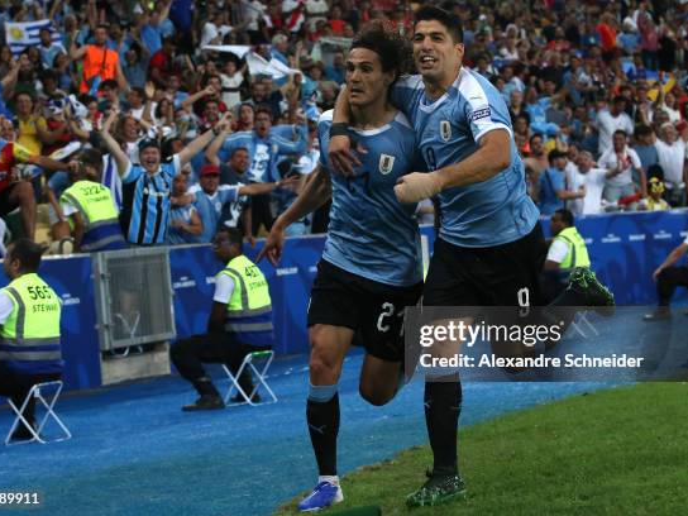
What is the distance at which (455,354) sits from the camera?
24.6ft

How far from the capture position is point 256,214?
1810cm

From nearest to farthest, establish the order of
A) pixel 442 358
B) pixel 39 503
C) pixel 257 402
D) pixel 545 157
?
1. pixel 442 358
2. pixel 39 503
3. pixel 257 402
4. pixel 545 157

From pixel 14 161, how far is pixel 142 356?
2.56 meters

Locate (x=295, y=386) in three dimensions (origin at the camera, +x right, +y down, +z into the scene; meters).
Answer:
(-0.51, 1.35, 15.33)

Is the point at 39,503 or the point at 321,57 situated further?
the point at 321,57

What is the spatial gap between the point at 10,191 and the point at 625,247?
409 inches

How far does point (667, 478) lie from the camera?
7686mm

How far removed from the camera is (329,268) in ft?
25.6

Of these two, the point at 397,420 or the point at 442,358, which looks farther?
the point at 397,420

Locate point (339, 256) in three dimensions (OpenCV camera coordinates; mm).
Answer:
(-24, -10, 7785)

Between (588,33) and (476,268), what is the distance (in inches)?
1031

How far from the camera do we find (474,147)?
740cm

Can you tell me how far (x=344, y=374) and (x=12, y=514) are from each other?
7.72 m

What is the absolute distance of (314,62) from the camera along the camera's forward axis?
78.5 feet

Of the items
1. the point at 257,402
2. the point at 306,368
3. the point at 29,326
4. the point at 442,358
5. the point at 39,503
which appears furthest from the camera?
the point at 306,368

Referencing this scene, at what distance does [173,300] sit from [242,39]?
28.4ft

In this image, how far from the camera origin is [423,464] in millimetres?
9261

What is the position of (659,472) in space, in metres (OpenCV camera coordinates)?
(1.72, 1.17, 7.94)

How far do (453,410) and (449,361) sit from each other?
259 mm

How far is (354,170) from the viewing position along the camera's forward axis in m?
7.52

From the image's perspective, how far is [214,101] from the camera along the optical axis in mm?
19740

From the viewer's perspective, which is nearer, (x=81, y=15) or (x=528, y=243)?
(x=528, y=243)
